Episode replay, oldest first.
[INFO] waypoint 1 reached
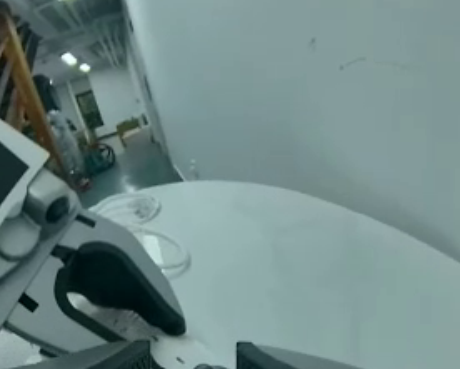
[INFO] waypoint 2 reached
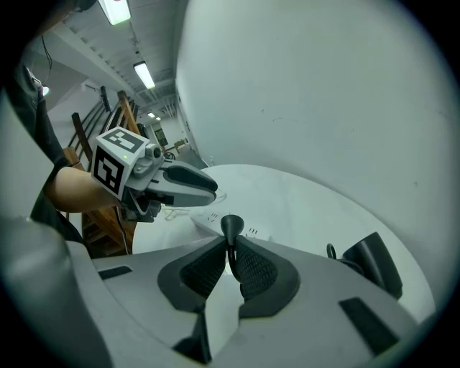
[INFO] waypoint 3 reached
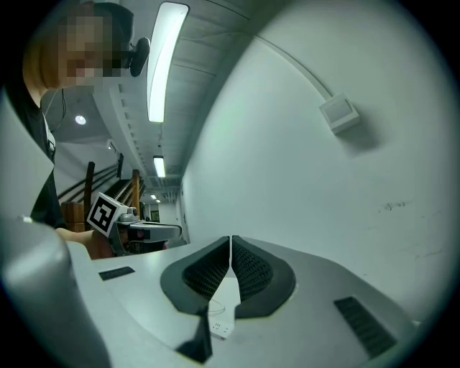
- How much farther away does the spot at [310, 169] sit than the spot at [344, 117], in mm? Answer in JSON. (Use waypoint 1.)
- {"value_mm": 112}
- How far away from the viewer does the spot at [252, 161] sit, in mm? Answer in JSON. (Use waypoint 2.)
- {"value_mm": 627}
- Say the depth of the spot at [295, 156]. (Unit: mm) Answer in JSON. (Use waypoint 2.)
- {"value_mm": 342}
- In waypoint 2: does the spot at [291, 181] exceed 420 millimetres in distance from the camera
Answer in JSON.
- {"value": false}
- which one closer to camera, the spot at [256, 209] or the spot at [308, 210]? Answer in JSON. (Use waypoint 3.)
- {"value": "spot at [308, 210]"}
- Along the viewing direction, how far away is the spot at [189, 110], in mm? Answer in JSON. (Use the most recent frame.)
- {"value_mm": 1394}
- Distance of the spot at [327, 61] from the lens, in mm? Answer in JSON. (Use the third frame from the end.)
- {"value_mm": 349}
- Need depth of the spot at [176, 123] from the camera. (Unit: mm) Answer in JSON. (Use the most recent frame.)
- {"value_mm": 1543}
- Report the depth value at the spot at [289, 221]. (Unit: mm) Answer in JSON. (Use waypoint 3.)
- {"value_mm": 373}
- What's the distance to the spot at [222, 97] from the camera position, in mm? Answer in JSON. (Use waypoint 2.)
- {"value_mm": 595}
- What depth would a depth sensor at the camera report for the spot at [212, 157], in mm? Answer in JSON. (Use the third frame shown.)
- {"value_mm": 1004}
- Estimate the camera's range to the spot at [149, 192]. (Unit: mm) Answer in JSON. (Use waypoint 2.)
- {"value_mm": 123}
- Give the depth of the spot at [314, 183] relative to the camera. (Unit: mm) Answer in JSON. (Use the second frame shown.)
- {"value_mm": 298}
